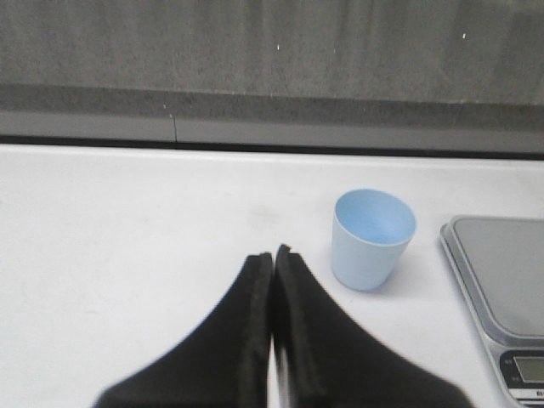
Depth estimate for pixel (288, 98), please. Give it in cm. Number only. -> 53.3
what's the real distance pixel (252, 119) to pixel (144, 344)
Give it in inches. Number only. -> 12.2
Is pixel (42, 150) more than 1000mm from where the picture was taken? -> no
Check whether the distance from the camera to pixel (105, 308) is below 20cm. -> no
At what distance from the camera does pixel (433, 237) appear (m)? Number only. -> 0.481
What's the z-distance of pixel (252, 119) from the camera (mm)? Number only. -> 557
